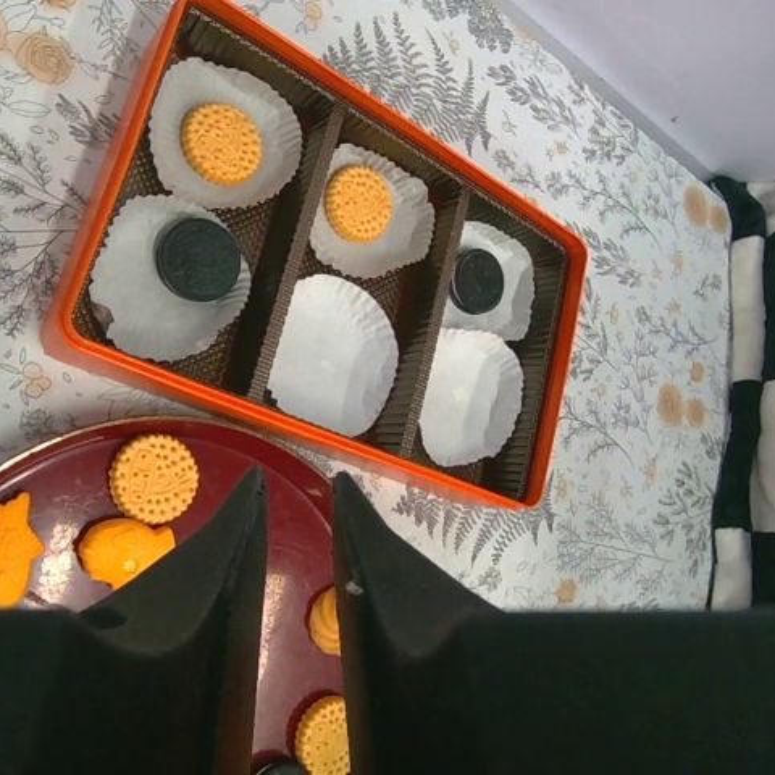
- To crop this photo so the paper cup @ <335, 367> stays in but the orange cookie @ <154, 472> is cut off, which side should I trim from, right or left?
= left
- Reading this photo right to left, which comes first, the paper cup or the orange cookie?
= the paper cup
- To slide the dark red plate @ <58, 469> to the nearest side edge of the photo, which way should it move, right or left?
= left
